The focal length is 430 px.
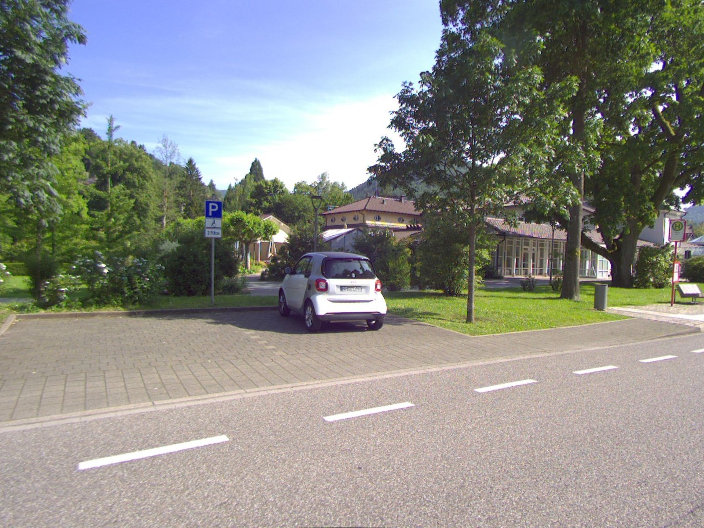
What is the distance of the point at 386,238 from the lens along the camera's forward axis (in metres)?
35.4

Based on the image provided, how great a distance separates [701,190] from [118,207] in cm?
3639

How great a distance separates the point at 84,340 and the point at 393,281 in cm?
1308

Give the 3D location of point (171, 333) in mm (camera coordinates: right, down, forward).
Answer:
(-3170, 1174, 7559)

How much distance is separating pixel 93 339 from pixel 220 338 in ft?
6.53

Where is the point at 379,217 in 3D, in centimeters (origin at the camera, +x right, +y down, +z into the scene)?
(422, -688, 6652)

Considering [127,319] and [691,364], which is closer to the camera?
[691,364]

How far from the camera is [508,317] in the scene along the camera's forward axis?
11.1 m

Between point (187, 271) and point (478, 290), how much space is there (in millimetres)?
10897

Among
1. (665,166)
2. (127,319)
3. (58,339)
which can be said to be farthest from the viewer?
(665,166)

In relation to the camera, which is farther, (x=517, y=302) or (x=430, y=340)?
(x=517, y=302)

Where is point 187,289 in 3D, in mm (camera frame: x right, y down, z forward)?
(-4923, 724, 12855)

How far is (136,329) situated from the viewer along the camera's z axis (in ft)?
25.7

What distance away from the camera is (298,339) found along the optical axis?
7.76 meters

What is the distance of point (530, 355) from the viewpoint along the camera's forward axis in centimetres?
738

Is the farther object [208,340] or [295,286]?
[295,286]

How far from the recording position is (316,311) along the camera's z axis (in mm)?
8367

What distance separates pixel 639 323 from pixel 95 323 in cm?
1249

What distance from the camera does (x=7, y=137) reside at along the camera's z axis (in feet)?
22.2

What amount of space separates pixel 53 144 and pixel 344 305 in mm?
5381

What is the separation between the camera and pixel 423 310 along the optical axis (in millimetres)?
11640

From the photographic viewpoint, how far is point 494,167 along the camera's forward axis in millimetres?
10240

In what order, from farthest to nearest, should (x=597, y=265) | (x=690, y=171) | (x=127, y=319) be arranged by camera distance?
(x=597, y=265) > (x=690, y=171) > (x=127, y=319)
